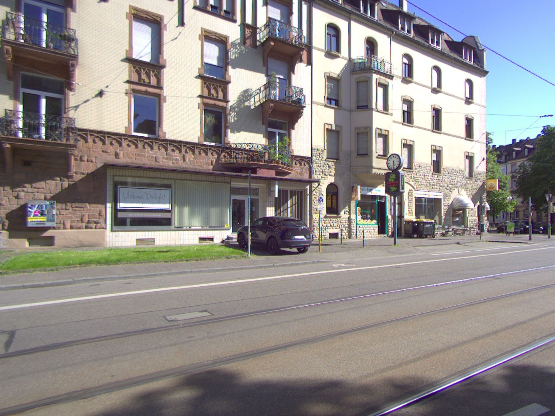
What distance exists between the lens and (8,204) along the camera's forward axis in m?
14.0

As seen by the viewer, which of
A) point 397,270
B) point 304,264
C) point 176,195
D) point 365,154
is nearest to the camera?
point 397,270

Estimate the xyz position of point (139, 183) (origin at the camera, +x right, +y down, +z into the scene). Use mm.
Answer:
(-8032, -1353, 20340)

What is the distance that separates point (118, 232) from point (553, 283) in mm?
15962

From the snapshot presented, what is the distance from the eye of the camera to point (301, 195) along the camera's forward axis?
71.1ft

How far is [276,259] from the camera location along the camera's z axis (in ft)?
40.1

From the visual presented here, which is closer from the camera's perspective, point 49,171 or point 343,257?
point 343,257

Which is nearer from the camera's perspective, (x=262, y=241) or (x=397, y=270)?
(x=397, y=270)

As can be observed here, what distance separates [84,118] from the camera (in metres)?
15.4

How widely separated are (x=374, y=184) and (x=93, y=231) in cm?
1785

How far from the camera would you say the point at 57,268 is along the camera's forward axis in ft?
30.8

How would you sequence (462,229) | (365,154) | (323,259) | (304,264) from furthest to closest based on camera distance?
(462,229) → (365,154) → (323,259) → (304,264)

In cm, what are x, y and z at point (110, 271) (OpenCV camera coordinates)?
(-445, 163, 925)

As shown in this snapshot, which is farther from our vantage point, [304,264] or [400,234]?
[400,234]

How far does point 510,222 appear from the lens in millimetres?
32959

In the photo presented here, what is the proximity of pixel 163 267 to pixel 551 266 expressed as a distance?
11488mm

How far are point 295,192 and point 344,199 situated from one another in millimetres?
3850

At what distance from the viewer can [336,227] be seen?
2273 centimetres

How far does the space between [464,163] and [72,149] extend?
31.0m

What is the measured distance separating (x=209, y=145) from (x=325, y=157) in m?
7.92

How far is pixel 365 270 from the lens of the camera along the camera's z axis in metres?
9.29

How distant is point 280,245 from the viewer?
1618 centimetres

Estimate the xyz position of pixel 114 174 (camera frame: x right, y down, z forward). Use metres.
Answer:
(-7.68, -1.54, 16.40)
